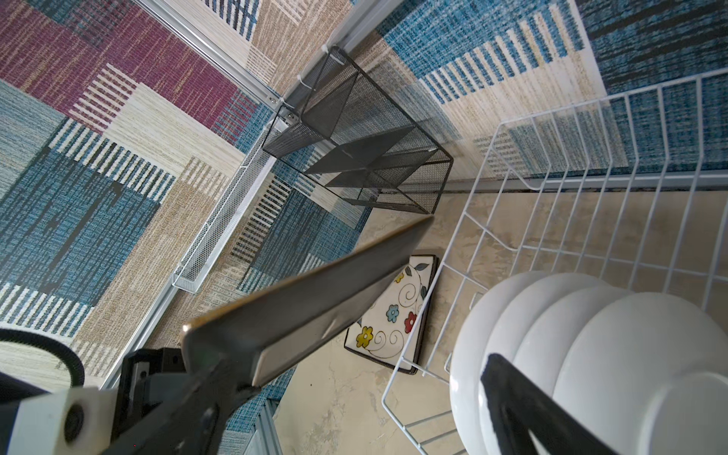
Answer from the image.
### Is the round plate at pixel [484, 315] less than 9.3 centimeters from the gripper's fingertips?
no

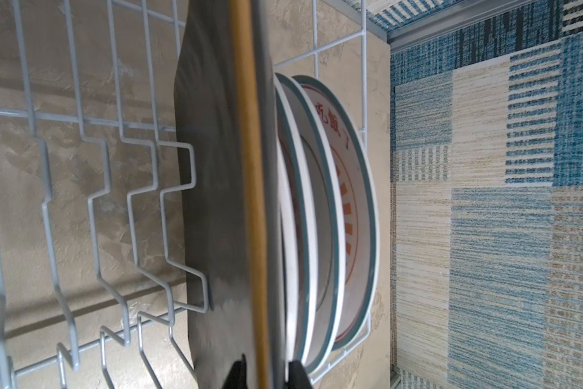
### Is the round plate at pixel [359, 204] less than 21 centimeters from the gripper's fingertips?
yes

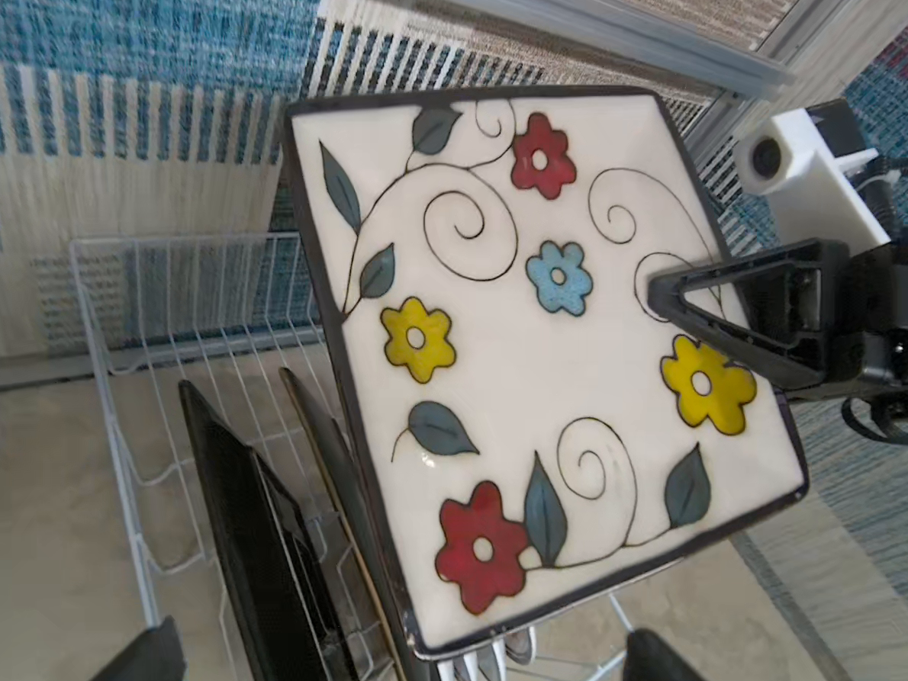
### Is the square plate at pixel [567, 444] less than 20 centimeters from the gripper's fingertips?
yes

